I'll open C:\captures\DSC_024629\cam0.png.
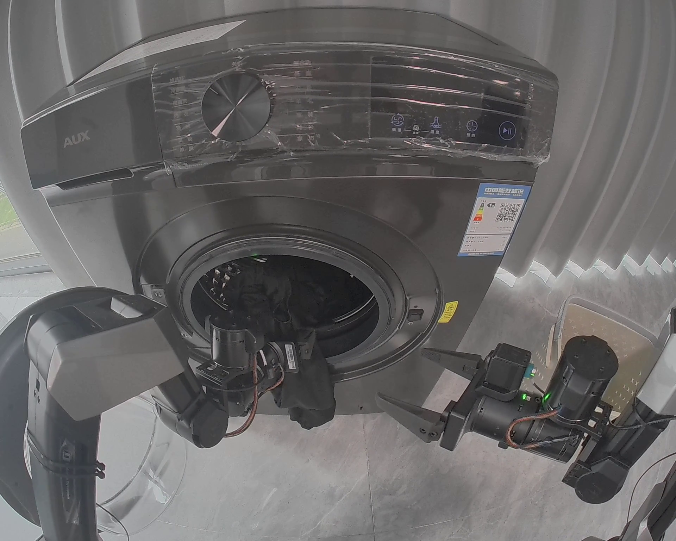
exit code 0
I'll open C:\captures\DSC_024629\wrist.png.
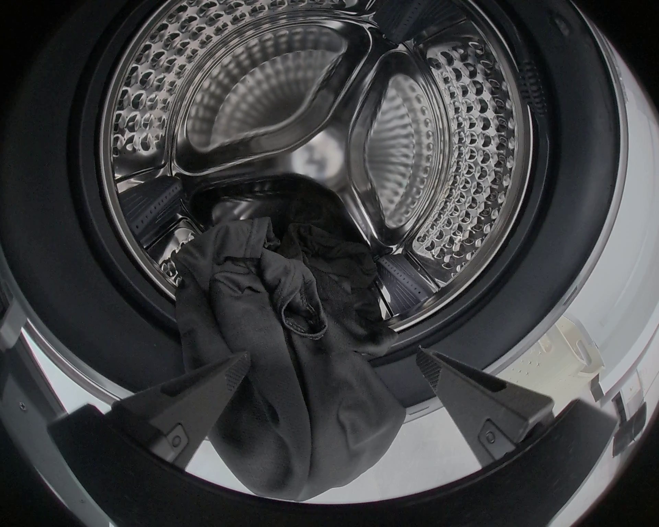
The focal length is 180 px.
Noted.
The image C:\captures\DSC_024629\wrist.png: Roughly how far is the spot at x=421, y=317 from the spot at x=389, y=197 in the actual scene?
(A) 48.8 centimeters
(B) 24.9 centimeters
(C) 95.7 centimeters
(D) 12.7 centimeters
B
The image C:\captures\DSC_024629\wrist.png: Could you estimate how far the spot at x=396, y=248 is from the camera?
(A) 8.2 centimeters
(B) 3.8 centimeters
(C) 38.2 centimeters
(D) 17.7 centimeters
C
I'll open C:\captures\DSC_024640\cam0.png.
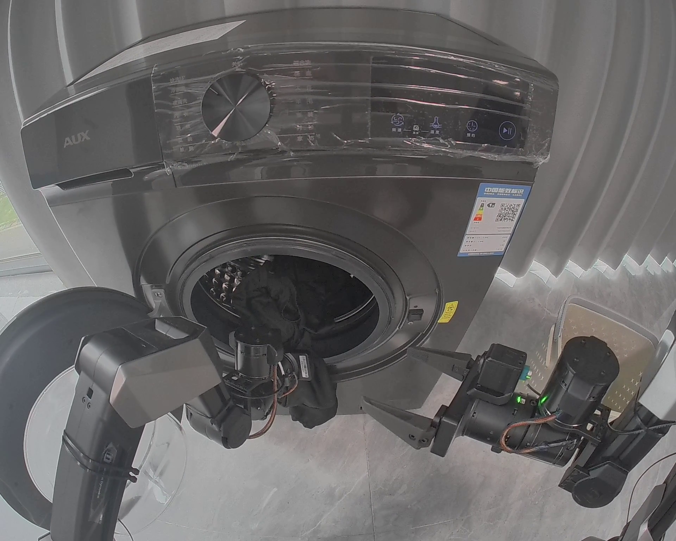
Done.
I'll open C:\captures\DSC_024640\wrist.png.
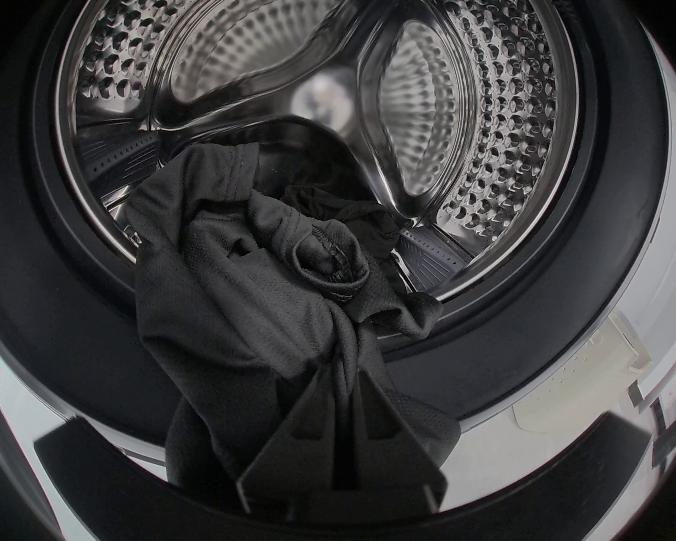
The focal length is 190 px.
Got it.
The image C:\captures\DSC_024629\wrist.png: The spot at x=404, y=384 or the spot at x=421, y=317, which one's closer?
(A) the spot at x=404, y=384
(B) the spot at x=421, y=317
A
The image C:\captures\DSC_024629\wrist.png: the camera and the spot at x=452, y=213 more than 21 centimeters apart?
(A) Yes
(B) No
A
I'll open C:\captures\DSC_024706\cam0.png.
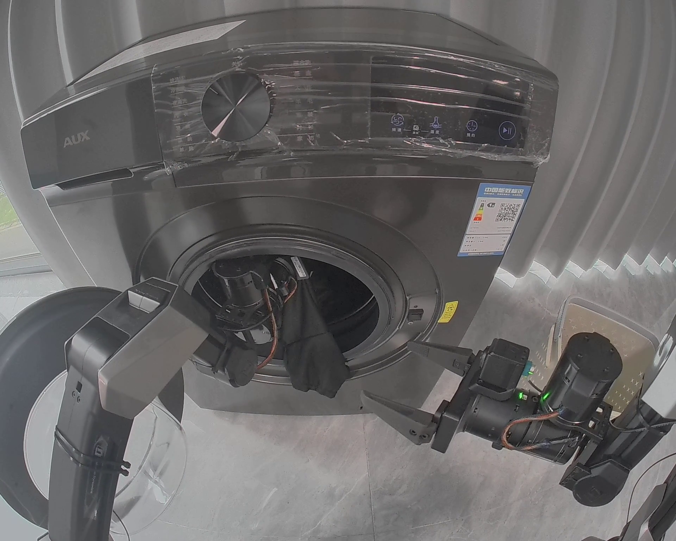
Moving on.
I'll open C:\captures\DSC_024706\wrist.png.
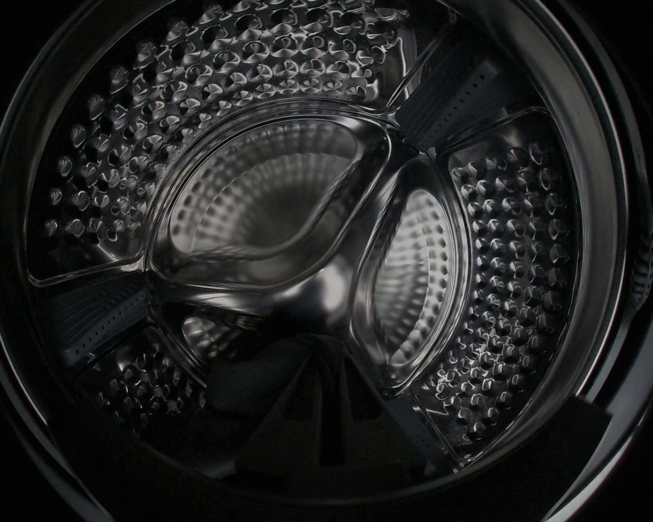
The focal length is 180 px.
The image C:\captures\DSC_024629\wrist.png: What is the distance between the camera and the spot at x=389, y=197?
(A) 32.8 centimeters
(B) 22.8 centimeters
A
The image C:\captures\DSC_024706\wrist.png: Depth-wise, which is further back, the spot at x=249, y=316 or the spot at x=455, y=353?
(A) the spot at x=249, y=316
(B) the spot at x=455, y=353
B
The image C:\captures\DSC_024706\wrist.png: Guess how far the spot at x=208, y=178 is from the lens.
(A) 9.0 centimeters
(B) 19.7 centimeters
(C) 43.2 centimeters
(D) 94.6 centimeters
B
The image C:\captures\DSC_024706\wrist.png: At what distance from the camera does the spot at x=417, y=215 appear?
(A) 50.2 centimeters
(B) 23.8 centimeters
B
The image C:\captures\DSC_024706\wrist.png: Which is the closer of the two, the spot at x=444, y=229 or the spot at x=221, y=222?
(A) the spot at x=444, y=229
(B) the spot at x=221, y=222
B
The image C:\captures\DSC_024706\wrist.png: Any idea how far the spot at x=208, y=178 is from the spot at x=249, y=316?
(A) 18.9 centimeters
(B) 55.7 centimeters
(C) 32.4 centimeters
A
